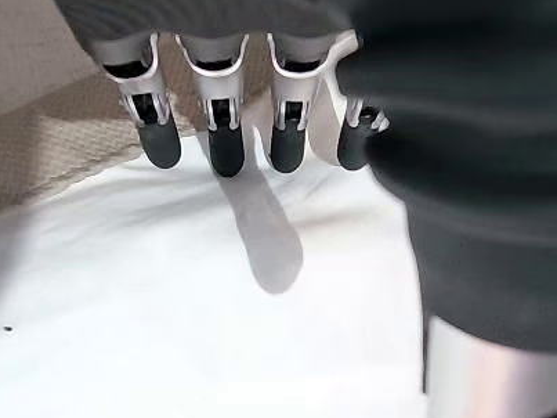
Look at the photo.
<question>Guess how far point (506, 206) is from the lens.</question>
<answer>0.067 m.</answer>
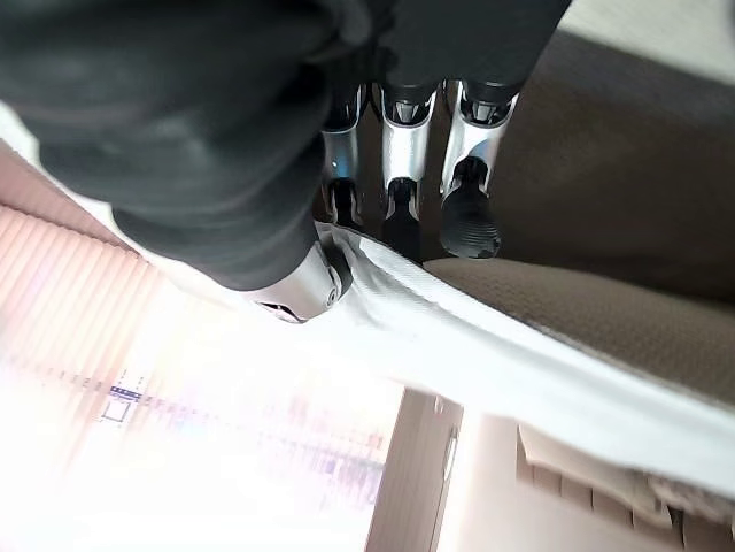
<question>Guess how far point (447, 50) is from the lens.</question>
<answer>0.083 m.</answer>
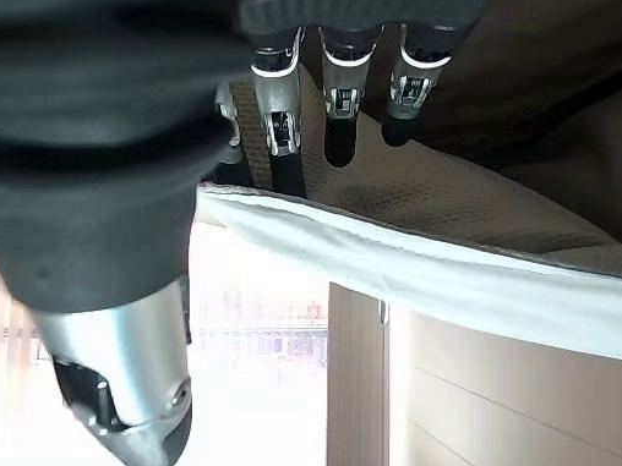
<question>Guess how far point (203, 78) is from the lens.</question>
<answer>0.068 m.</answer>
